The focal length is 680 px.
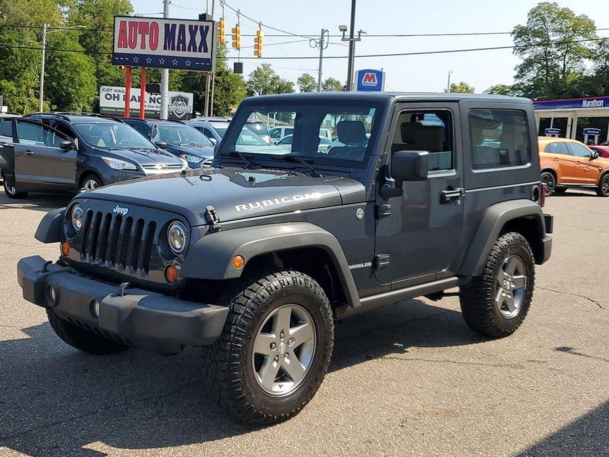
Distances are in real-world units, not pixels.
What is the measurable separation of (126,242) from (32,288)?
2.18ft

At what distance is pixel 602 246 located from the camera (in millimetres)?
10781

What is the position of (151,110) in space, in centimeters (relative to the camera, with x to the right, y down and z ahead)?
(-1318, -1012, 5841)

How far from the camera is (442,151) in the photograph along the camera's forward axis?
4.94 m

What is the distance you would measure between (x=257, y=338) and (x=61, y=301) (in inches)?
45.0

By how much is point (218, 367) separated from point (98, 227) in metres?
1.17

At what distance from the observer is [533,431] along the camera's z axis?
3848 millimetres

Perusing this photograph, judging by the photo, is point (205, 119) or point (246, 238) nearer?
point (246, 238)

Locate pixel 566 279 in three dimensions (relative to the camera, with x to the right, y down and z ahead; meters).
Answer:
(3.14, 0.61, 8.16)

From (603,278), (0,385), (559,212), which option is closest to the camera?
(0,385)

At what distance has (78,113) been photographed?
44.7 ft

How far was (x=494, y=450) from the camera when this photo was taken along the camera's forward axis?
3613 millimetres

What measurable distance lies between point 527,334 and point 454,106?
2.10 metres

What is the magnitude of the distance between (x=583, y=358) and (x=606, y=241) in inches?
273

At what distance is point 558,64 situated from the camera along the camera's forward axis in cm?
7481

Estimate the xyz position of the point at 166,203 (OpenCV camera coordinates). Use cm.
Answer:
(-75, -13, 369)

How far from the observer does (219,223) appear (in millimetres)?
3584

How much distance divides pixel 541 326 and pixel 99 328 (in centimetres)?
400

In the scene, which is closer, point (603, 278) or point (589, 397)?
point (589, 397)

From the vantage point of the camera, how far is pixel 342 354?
505 centimetres

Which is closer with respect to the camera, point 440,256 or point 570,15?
point 440,256

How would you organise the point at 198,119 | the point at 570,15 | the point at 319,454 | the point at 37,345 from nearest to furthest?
1. the point at 319,454
2. the point at 37,345
3. the point at 198,119
4. the point at 570,15

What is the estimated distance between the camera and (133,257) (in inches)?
148
